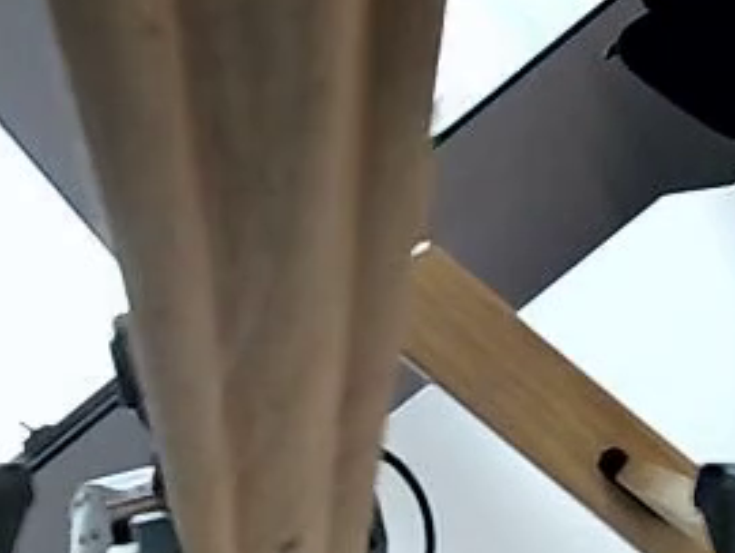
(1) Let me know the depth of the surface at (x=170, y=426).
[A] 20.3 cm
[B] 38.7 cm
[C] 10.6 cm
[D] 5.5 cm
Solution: [C]
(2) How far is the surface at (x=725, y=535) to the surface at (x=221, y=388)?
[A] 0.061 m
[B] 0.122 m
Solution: [A]
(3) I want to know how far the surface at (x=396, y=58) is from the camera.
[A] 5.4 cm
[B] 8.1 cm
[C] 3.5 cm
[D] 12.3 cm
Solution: [B]
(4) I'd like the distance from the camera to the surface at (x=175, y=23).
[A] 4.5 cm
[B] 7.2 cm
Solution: [B]
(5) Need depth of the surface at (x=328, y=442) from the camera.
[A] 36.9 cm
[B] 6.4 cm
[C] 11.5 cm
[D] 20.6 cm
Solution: [C]
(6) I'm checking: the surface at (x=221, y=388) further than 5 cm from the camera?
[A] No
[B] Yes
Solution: [B]
